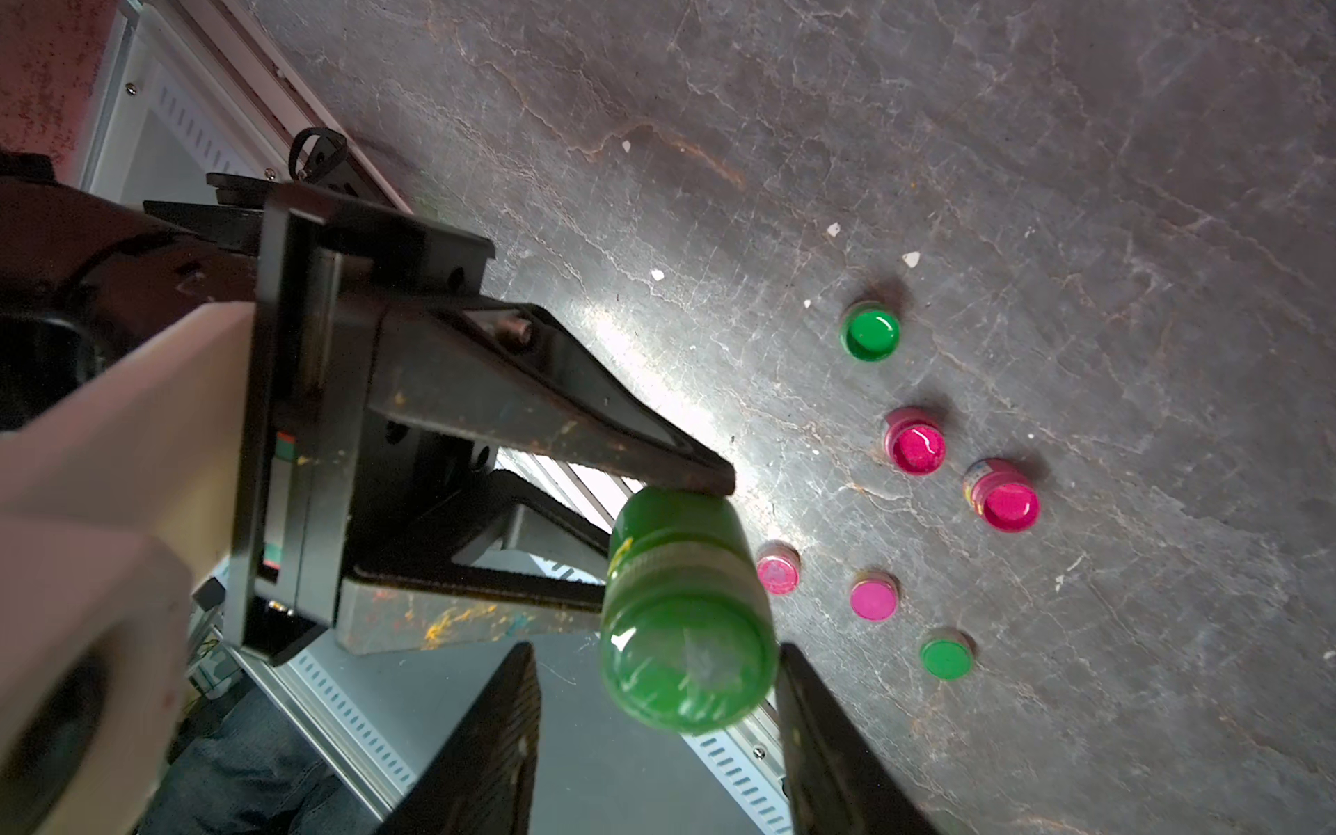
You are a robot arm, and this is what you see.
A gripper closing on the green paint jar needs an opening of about 0.03 m.
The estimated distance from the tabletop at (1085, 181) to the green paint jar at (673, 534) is 0.31 m.
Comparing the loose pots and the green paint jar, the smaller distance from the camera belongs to the green paint jar.
